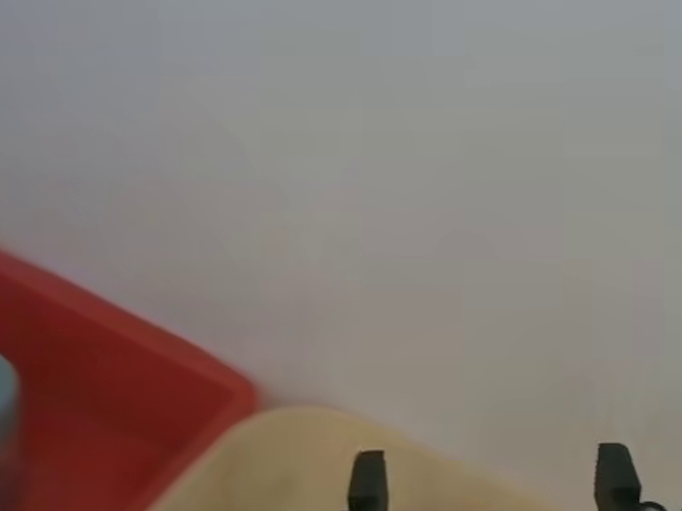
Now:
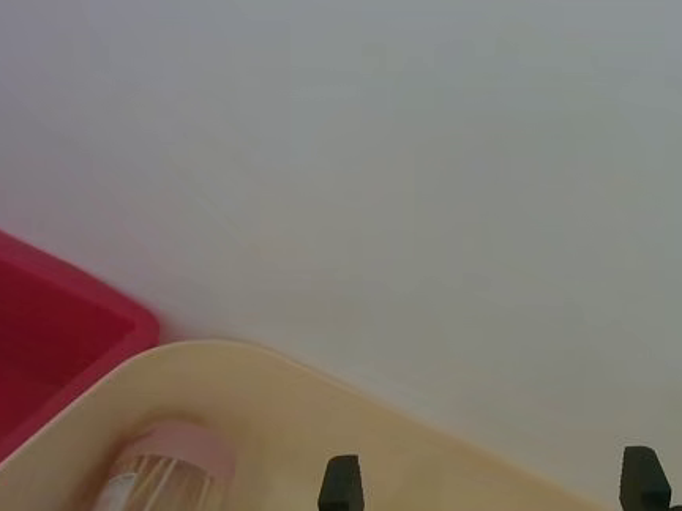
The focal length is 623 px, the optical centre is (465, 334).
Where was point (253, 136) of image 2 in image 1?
[346, 220]
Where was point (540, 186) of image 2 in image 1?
[617, 267]
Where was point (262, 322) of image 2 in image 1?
[346, 388]
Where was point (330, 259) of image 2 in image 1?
[413, 331]
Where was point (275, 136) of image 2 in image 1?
[366, 221]
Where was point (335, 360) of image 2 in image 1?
[414, 424]
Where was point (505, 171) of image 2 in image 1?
[584, 253]
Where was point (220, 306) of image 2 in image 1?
[306, 373]
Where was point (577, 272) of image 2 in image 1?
[651, 345]
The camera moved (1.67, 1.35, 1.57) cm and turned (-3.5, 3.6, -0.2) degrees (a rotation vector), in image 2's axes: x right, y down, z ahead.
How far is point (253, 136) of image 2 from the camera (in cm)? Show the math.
Match in image 1: (346, 220)
Lens distortion: small
Without the rotation = (346, 220) rotated by (3.5, -3.6, 0.2) degrees = (303, 178)
Parallax in x = 303 - 253 = 50 px
Pixels from centre = 303 - 465 = -162 px
Depth = (focal length * move right - pixels from centre * move ahead) / parallax = (623 * 1.67 - (-162) * 1.57) / 50 = (1040.41 - (-254.34)) / 50 = 1294.75 / 50 = 25.9 cm
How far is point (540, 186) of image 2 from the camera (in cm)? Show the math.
Match in image 1: (617, 267)
Lens distortion: small
Without the rotation = (617, 267) rotated by (3.5, -3.6, 0.2) degrees = (577, 230)
Parallax in y = 230 - 186 = 44 px
Pixels from centre = 230 - 334 = -104 px
Depth = (focal length * move down - pixels from centre * move ahead) / parallax = (623 * 1.35 - (-104) * 1.57) / 44 = (841.05 - (-163.28)) / 44 = 1004.33 / 44 = 22.8 cm
